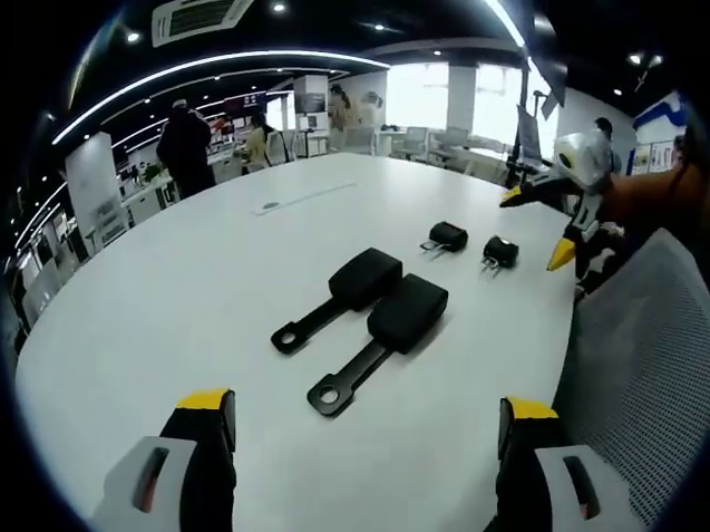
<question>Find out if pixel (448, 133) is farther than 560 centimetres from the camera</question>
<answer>Nope</answer>
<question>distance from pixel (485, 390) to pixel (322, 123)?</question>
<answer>422.8 centimetres</answer>
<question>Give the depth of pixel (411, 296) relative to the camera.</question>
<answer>21.4 centimetres</answer>
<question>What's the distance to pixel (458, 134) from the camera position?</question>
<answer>291.8 centimetres</answer>
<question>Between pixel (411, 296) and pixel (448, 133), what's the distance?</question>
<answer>370.4 centimetres</answer>
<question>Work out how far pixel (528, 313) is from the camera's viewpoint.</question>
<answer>22.1 centimetres</answer>
